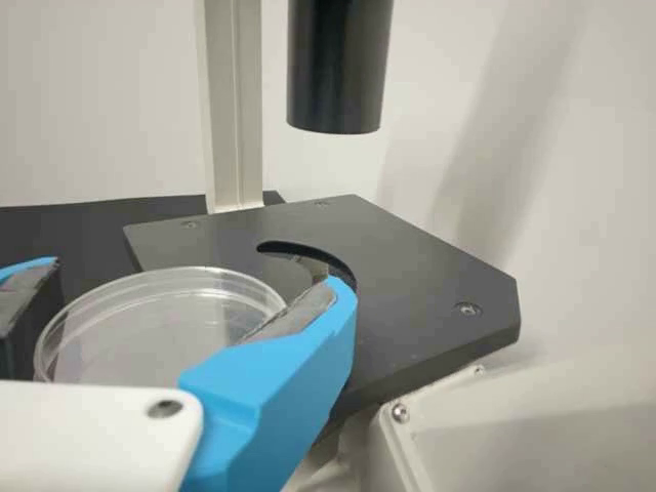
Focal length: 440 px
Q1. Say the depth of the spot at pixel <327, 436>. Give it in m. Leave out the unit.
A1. 0.251

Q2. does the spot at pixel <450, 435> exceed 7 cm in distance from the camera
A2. yes

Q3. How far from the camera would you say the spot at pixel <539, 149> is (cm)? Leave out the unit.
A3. 32.0

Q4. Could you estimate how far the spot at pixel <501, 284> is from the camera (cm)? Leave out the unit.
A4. 25.7

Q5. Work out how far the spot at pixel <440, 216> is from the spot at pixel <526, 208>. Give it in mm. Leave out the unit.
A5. 109

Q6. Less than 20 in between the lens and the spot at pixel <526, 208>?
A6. yes

